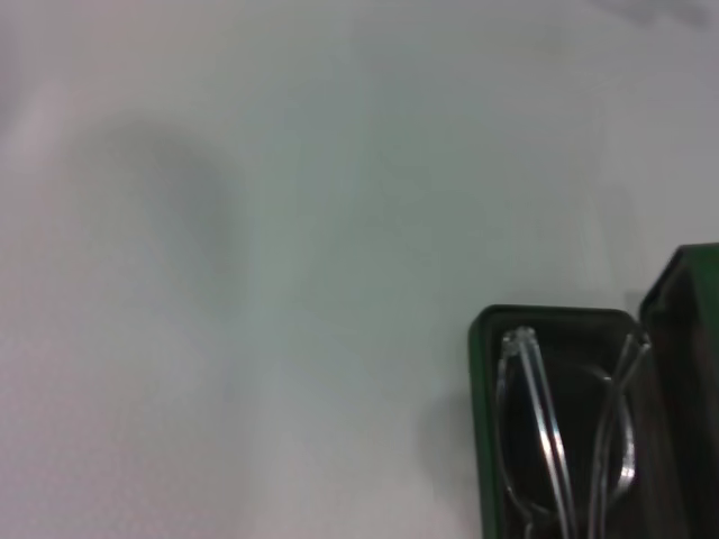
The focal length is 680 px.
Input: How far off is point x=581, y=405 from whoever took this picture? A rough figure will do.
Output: 26 centimeters.
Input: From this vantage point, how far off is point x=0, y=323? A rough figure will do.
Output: 25 centimeters.
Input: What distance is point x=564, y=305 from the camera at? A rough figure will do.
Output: 29 centimeters.
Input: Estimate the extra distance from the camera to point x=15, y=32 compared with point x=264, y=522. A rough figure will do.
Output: 7 centimeters.
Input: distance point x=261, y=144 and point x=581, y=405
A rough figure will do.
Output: 17 centimeters.
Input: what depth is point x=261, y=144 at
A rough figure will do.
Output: 30 centimeters.
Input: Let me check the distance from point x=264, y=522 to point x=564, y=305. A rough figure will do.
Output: 15 centimeters.
